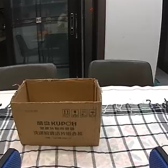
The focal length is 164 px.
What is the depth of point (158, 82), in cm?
279.3
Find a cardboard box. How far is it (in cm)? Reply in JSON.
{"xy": [56, 115], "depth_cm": 40.5}
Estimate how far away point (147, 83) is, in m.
0.882
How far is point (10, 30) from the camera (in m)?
1.448
